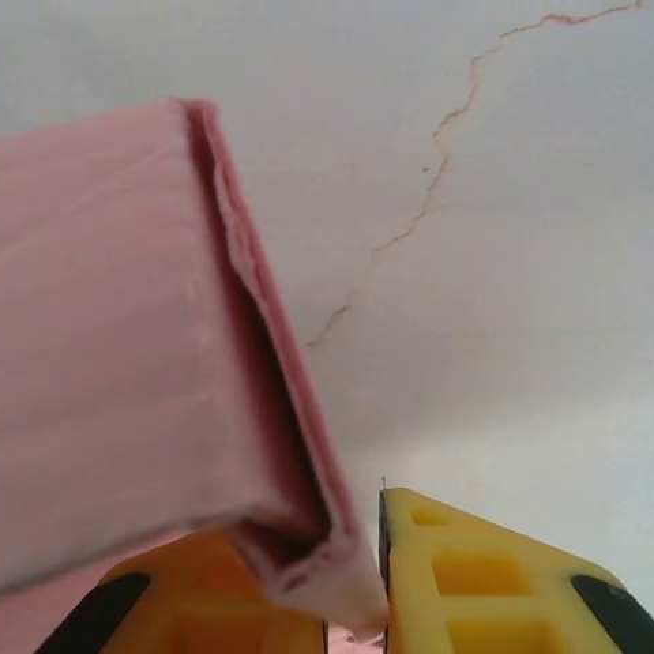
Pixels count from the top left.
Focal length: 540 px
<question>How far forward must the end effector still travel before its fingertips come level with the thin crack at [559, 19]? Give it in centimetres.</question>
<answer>It's 9.5cm.</answer>
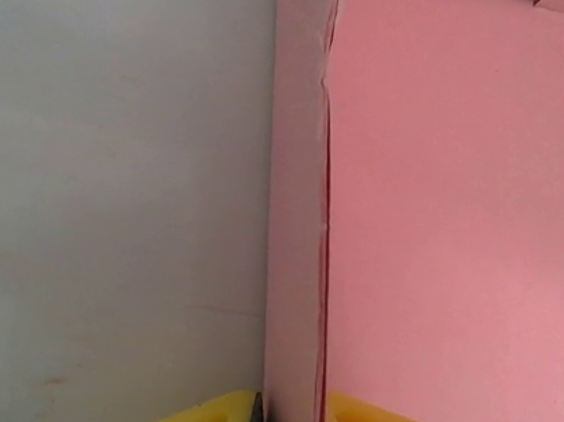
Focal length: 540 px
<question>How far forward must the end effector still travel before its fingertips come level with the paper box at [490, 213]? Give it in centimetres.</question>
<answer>It's 3.7cm.</answer>
